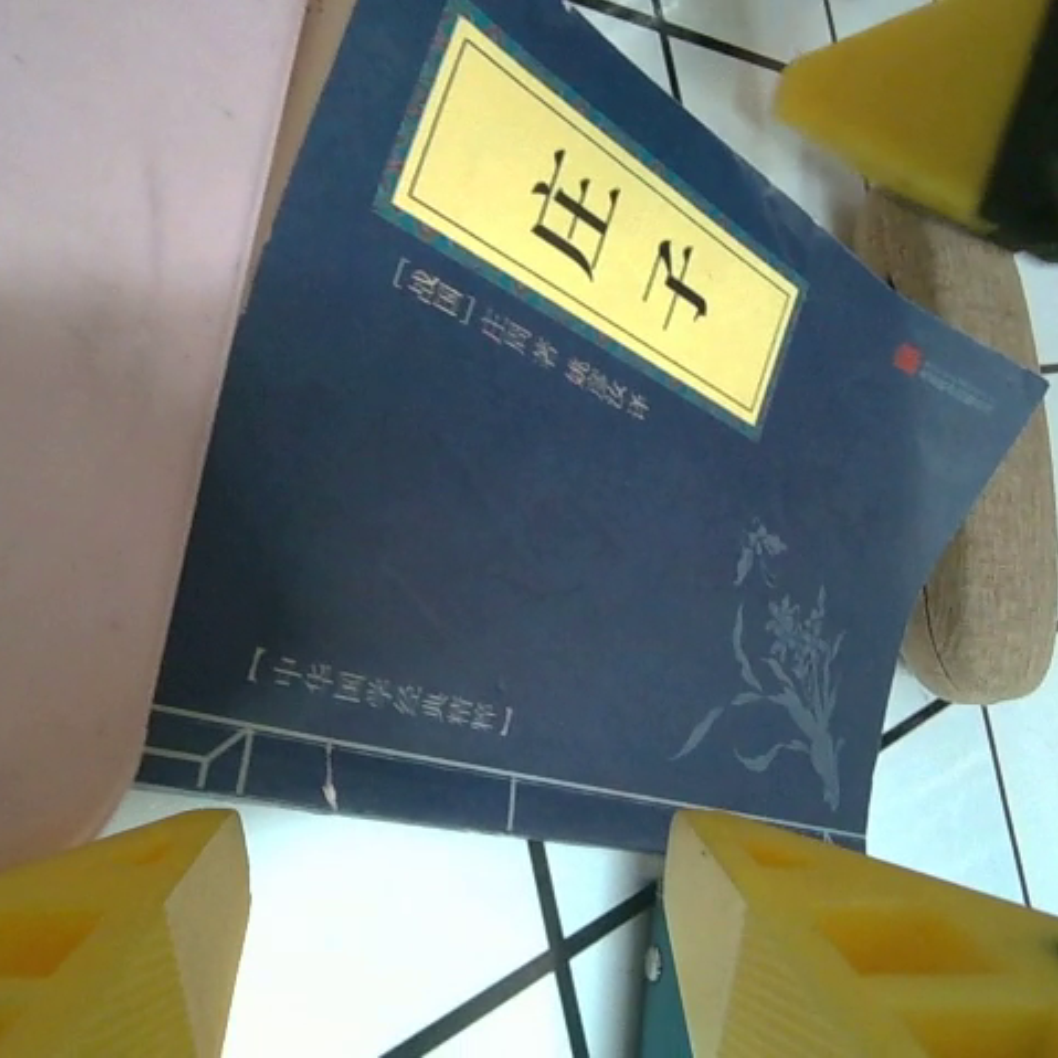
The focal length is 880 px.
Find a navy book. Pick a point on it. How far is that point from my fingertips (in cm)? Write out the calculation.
Where the fingertips would meet: pixel (457, 851), depth ≈ 9.4 cm
Navy book: pixel (582, 506), depth ≈ 15.5 cm
Forward = object depth - fingertip depth = 15.5 - 9.4 = 6.1 cm
Right of the fingertips ≈ 2.3 cm
Down from the fingertips ≈ -3.9 cm
Total distance = √(forward² + right² + down²) = √(6.1² + 2.3² + (-3.9)²) = 7.6 cm
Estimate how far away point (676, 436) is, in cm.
16.6
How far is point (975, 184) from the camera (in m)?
0.198
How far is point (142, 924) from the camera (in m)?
0.068
